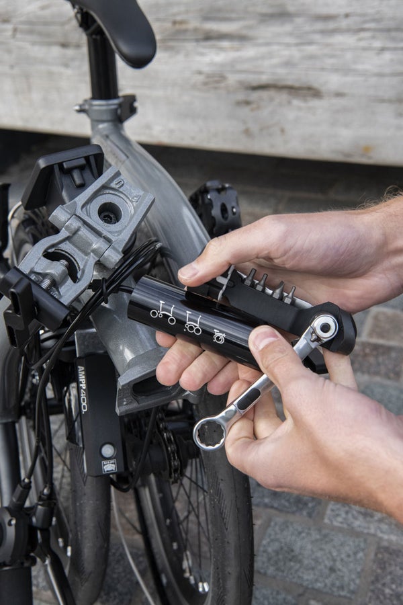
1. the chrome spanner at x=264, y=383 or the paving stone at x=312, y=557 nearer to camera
chrome spanner
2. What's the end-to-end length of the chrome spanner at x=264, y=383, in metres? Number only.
0.140
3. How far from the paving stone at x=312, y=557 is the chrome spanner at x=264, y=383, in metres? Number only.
0.508
